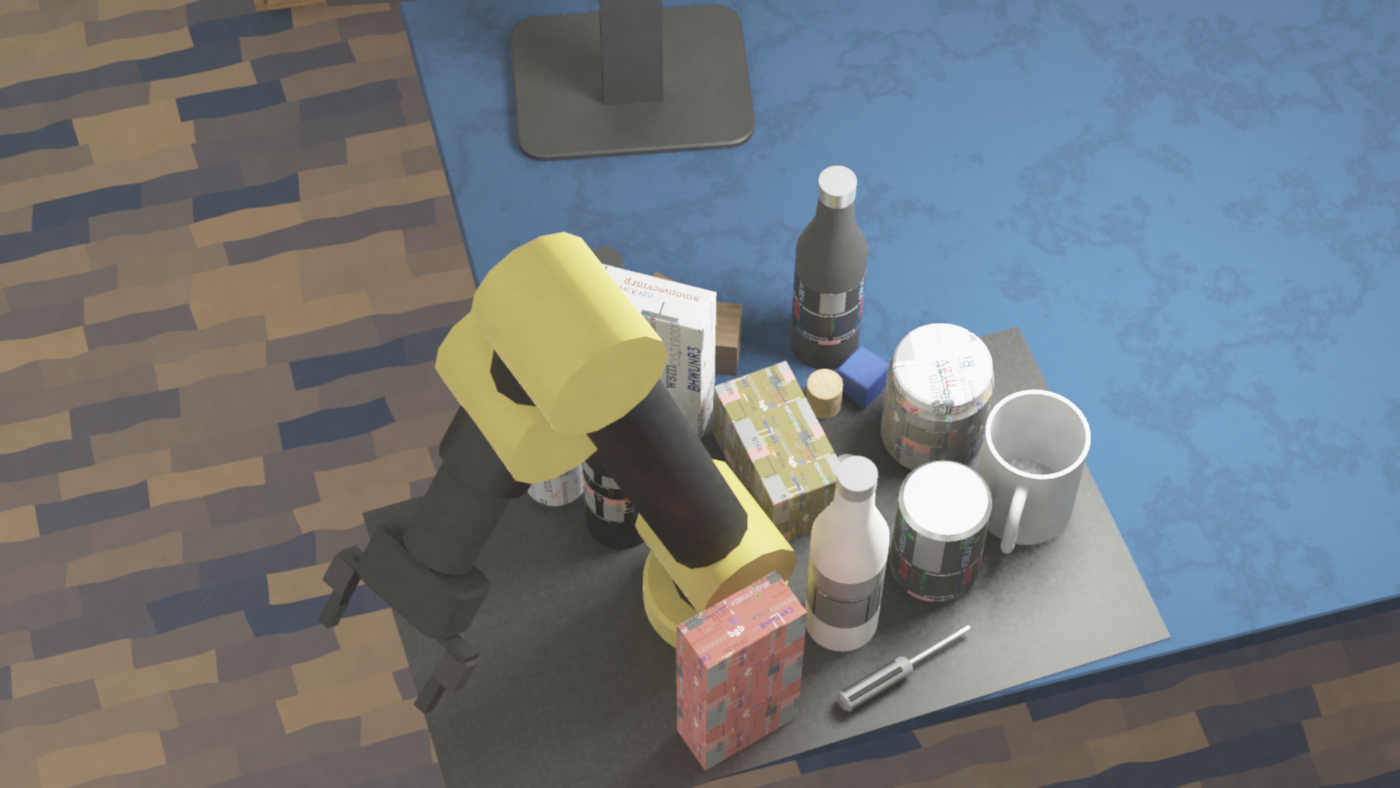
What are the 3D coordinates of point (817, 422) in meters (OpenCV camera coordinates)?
(0.097, 0.023, 2.071)

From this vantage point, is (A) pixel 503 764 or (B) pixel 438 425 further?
(B) pixel 438 425

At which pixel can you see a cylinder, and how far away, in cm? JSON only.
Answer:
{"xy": [824, 393], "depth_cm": 213.5}

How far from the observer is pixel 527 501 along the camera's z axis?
2.114 m

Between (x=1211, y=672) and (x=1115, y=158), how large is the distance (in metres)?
0.777

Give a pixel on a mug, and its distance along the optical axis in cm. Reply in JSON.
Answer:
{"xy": [1033, 448], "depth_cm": 211.7}

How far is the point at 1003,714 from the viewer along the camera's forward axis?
281.8 cm

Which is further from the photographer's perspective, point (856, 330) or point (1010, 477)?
point (856, 330)

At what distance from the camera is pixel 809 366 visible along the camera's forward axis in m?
2.189

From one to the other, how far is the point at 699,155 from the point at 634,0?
17.1 cm

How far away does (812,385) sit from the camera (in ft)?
7.020

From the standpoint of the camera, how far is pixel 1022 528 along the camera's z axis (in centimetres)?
207.2

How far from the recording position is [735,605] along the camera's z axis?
185.9 centimetres

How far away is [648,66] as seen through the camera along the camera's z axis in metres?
2.292

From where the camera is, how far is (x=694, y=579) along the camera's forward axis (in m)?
1.948

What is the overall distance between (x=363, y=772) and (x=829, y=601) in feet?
3.165

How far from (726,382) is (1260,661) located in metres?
1.028

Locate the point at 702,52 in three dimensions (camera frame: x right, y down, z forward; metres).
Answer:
(0.002, -0.321, 2.368)
